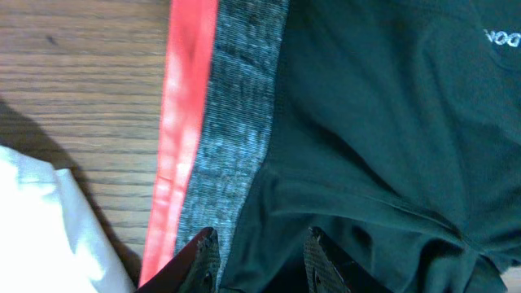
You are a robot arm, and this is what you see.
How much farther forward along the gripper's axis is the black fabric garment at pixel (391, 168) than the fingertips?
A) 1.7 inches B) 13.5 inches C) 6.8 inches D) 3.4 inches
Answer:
D
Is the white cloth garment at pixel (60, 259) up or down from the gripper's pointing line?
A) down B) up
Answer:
A
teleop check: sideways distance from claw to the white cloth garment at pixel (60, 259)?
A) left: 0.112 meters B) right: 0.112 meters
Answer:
A
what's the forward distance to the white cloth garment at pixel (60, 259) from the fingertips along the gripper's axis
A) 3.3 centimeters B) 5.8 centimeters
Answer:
A
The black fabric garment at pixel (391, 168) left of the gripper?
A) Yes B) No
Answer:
B
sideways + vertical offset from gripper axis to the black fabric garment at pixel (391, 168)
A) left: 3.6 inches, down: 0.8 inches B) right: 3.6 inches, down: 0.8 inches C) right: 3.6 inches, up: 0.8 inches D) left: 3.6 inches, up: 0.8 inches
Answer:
B
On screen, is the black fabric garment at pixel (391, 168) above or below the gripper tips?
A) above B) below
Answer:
A
